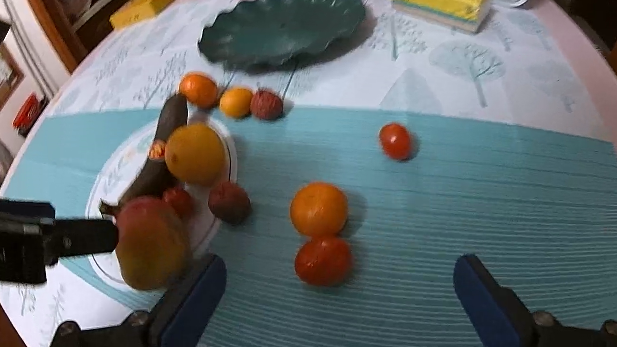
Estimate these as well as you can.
With the gripper opened to 40 millimetres, will the small red tomato at 395,139 fit between the fingers?
[a] No
[b] Yes
b
What's the camera's distance to the dark green scalloped plate?
[a] 104 millimetres
[b] 200 millimetres
[c] 383 millimetres
c
Tell me the distance between the camera and the small red tomato at 395,139.
[a] 224 millimetres
[b] 317 millimetres
a
